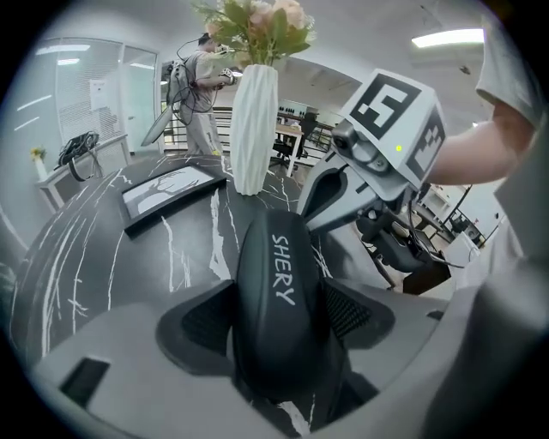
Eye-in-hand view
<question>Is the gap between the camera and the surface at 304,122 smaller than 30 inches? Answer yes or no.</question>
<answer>No</answer>
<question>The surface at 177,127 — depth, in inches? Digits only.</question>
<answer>93.6</answer>
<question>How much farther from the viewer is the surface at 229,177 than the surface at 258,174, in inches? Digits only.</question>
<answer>2.8</answer>
